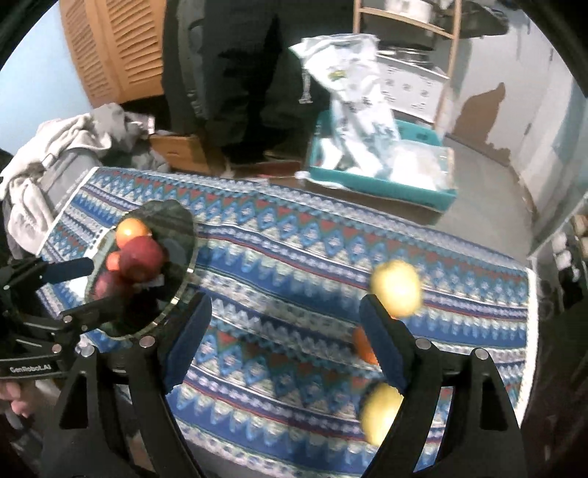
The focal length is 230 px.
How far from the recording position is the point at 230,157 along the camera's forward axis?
2.820 ft

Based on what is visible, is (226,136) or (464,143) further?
(464,143)

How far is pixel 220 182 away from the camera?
1.313 feet

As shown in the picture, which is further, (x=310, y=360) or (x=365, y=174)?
(x=365, y=174)

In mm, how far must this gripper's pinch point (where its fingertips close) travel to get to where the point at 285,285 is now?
176

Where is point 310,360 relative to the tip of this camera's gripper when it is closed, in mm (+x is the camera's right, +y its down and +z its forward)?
(31, 117, 125)

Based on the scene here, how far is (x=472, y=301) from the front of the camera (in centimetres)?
26.6

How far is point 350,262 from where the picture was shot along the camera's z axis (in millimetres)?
321

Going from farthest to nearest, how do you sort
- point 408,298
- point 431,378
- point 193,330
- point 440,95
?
point 440,95
point 408,298
point 193,330
point 431,378

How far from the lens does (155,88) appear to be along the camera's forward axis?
1.937 ft

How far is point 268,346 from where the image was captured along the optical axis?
260mm

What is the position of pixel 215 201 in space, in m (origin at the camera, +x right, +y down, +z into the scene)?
(-0.122, -0.066, 0.390)

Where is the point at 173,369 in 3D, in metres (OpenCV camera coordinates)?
(-0.040, 0.048, 0.065)

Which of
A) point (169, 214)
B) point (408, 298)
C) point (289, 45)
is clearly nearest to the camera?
point (408, 298)

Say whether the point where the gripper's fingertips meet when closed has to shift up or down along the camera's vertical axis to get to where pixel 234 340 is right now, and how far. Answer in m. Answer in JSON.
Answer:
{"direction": "down", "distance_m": 0.091}

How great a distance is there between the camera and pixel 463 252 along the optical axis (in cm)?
29.5

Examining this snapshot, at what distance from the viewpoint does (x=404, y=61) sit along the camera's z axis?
0.41 metres

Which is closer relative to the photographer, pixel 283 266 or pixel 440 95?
pixel 283 266

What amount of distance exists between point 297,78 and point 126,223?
48.0 centimetres

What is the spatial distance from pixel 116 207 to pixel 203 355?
0.40m

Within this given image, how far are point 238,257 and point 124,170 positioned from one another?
427mm

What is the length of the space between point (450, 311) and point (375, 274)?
0.15m

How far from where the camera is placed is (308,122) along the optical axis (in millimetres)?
537

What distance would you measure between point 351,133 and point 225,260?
15.42 inches

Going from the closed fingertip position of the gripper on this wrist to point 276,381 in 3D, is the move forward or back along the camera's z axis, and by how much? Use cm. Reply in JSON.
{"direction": "forward", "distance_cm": 10.8}

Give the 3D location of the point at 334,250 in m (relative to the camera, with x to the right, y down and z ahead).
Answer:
(0.075, 0.019, 0.329)

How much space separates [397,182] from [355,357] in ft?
1.12
